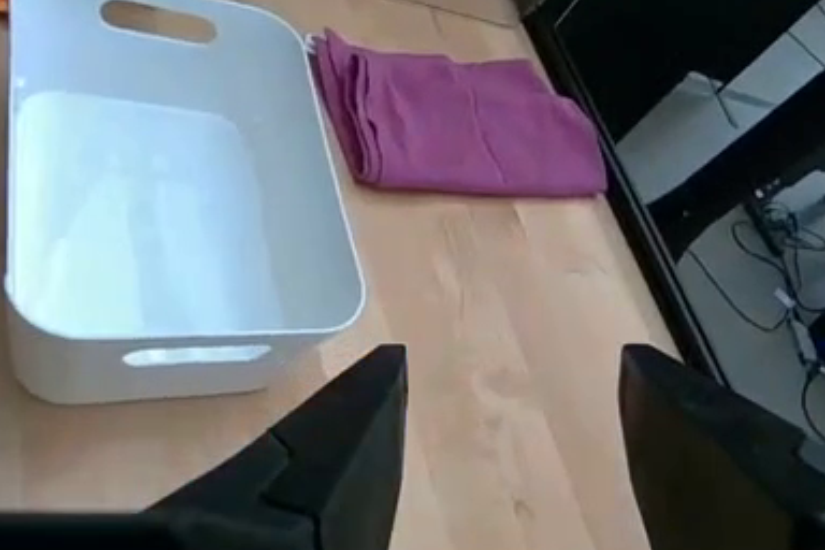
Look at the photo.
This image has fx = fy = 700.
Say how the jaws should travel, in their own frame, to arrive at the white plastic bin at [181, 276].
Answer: Left by 14.6 centimetres, down by 8.2 centimetres and forward by 23.4 centimetres.
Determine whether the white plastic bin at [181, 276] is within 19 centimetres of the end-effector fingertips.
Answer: Nope.
